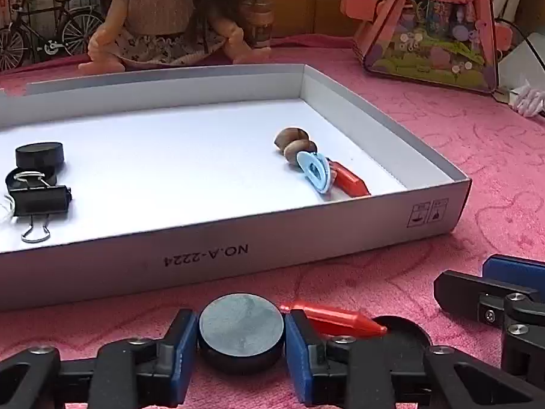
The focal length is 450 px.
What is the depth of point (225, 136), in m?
0.33
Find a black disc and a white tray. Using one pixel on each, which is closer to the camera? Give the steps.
Black disc: at (241, 329), depth ≈ 16.0 cm
White tray: at (187, 254), depth ≈ 18.7 cm
Depths: 16.0 < 18.7
Closer to the camera: black disc
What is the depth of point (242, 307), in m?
0.17
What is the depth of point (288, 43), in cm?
62.0
